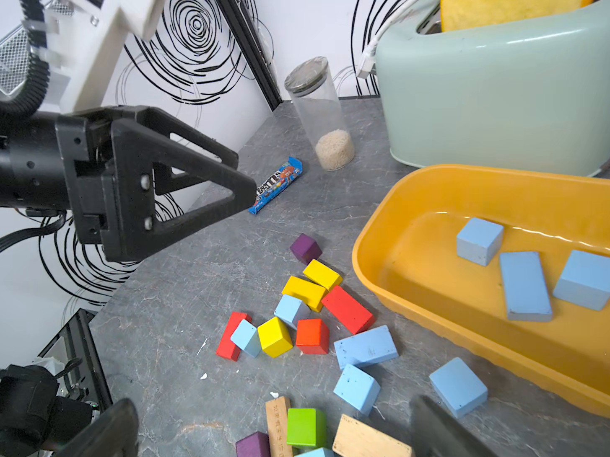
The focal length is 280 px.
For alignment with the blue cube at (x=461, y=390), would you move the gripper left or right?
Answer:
I'm going with right.
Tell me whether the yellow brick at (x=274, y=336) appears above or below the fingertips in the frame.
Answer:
In the frame, the yellow brick at (x=274, y=336) is above the fingertips.
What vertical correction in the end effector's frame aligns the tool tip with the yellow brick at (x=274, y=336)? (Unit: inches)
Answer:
It's 5.9 inches down in the gripper's frame.
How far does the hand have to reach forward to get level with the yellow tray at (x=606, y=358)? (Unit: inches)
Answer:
Roughly 3.8 inches ahead of the tips.
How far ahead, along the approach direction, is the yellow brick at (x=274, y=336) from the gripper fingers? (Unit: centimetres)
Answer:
19.6 centimetres more.
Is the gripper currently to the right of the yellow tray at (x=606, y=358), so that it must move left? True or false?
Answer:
False
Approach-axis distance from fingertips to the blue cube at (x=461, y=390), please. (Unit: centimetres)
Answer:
9.4 centimetres more.
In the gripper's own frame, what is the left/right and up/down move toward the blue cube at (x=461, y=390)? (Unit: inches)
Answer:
In the gripper frame, pointing the fingers straight at the blue cube at (x=461, y=390) calls for a shift of 5.9 inches right and 4.2 inches down.
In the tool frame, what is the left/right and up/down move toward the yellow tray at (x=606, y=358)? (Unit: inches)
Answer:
It's 10.0 inches right and 3.1 inches down in the gripper's frame.
